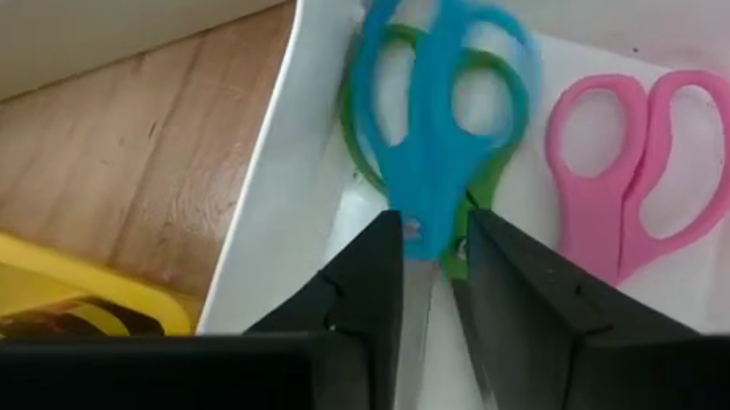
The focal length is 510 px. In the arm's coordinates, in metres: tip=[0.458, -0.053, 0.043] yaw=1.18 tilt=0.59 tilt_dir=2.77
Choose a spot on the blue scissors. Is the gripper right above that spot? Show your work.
Blue scissors: at (427, 165)
Going straight down, the gripper lands at: (431, 243)
Error right in the image ~ -0.002 m
Error up in the image ~ 0.022 m
Image right, in the arm's axes = (cos(yaw), sin(yaw)) = (cos(1.18), sin(1.18)) = (0.381, 0.925)
Image up, in the arm's axes = (-sin(yaw), cos(yaw)) = (-0.925, 0.381)
Move = error right * image right + error up * image up = -0.002 * (0.381, 0.925) + 0.022 * (-0.925, 0.381) = (-0.021, 0.007) m
Target = tip + move = (0.458, -0.053) + (-0.021, 0.007) = (0.437, -0.046) m
Length of the move = sqrt((-0.021)**2 + 0.007**2) = 0.022 m
Lined up (within 0.02 m)? 0.022 >= 0.02, so no
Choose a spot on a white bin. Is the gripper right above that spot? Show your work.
White bin: at (633, 10)
Going straight down, the gripper lands at: (431, 243)
Error right in the image ~ 0.055 m
Error up in the image ~ 0.061 m
Image right, in the arm's axes = (cos(yaw), sin(yaw)) = (cos(1.18), sin(1.18)) = (0.381, 0.925)
Image up, in the arm's axes = (-sin(yaw), cos(yaw)) = (-0.925, 0.381)
Move = error right * image right + error up * image up = 0.055 * (0.381, 0.925) + 0.061 * (-0.925, 0.381) = (-0.035, 0.074) m
Target = tip + move = (0.458, -0.053) + (-0.035, 0.074) = (0.423, 0.021) m
Length of the move = sqrt((-0.035)**2 + 0.074**2) = 0.082 m
Lined up (within 0.02 m)? 0.082 >= 0.02, so no
